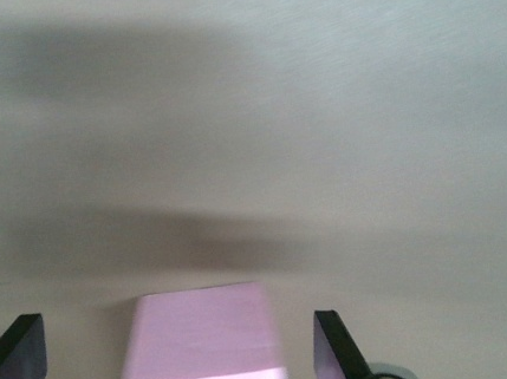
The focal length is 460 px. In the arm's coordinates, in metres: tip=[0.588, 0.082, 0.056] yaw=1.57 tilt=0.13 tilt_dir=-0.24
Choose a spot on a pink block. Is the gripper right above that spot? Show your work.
Pink block: at (203, 368)
Going straight down, the gripper lands at: (191, 247)
Gap right in the picture: about 0.009 m
Gap up in the picture: about -0.015 m
Picture right, in the arm's axes = (cos(yaw), sin(yaw)) = (cos(1.57), sin(1.57)) = (0.001, 1.000)
Picture up, in the arm's axes = (-sin(yaw), cos(yaw)) = (-1.000, 0.001)
Move = gap right * picture right + gap up * picture up = 0.009 * (0.001, 1.000) + (-0.015) * (-1.000, 0.001) = (0.015, 0.009) m
New position = tip + move = (0.588, 0.082) + (0.015, 0.009) = (0.603, 0.091) m
Length of the move = sqrt(0.015^2 + 0.009^2) = 0.017 m
Lined up (within 0.02 m)? 0.017 < 0.02, so yes
